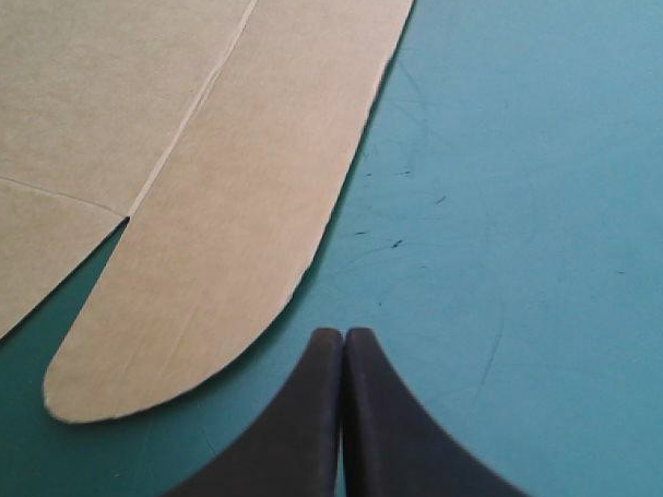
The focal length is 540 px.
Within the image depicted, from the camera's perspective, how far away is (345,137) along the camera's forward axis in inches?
11.50

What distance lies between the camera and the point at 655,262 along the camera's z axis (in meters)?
0.250

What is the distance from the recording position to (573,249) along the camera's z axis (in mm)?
256

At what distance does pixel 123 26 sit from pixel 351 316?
9.27 inches

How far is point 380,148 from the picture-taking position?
28.8cm

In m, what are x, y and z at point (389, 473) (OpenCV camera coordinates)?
(0.007, 0.028, 0.069)

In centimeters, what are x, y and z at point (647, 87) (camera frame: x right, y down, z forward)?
(17.3, -8.8, 29.3)

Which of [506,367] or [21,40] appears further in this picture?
[21,40]

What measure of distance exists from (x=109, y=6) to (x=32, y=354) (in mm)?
225

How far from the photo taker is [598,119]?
0.941ft

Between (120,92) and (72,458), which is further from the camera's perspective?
(120,92)

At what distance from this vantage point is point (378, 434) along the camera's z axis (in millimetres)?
79

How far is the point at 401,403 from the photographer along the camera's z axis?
0.088m

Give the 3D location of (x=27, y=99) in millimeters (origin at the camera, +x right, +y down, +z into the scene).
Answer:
(-176, -86, 313)

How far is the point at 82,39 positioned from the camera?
1.091 ft

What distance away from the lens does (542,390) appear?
0.754ft

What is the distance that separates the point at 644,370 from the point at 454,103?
0.161m

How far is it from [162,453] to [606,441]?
179mm

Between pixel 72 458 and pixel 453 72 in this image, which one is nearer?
pixel 72 458

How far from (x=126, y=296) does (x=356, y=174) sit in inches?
5.04

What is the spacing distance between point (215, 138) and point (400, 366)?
0.511ft
